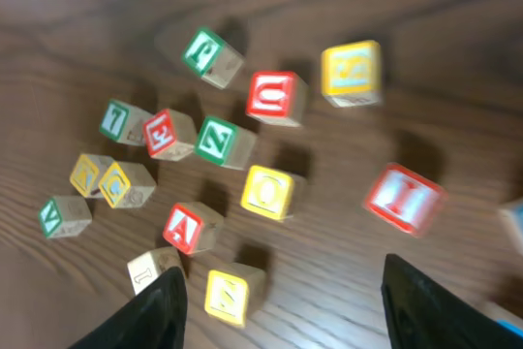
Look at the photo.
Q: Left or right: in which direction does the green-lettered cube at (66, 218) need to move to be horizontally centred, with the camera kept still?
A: right
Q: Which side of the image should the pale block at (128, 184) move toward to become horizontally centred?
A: right
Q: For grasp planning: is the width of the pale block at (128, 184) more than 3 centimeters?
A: yes
